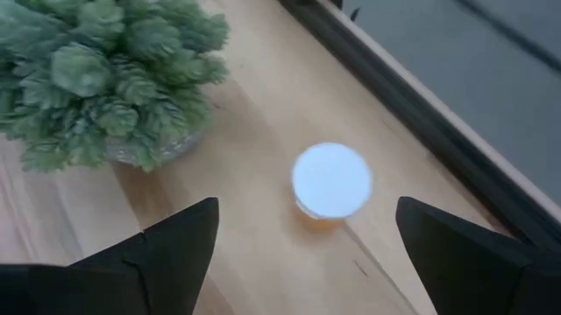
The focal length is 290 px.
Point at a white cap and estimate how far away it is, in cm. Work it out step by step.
Position in the image: (331, 178)
Edges: (292, 180), (372, 180)
Span in the image = 372 - 292 = 80 px
Actual span: about 4.4 cm
Depth = focal length * actual span / span in the image = 290 * 4.4 / 80 = 15.9 cm
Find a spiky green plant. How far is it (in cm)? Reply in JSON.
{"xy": [108, 61], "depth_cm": 13.8}
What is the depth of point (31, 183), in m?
0.23
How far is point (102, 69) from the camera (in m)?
0.13
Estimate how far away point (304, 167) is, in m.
0.16
